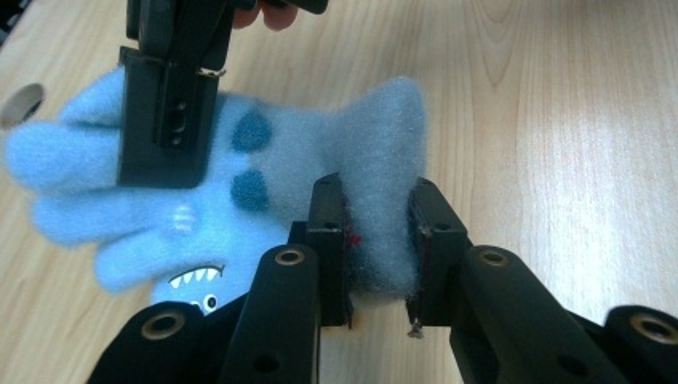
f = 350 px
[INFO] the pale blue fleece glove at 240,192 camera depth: 10.2 centimeters
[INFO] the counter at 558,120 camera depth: 17.1 centimeters
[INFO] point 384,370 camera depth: 14.9 centimeters
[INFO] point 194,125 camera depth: 8.8 centimeters
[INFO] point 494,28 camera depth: 20.3 centimeters
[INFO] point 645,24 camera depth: 17.8 centimeters
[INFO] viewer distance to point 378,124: 9.2 centimeters
